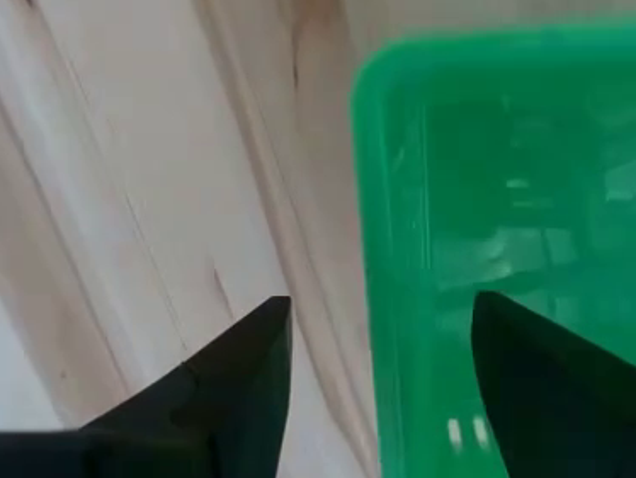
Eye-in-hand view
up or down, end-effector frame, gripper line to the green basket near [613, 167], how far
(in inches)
0.4 up

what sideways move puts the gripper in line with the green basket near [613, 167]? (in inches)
3.3 right

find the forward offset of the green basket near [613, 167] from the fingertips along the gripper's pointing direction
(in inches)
3.3

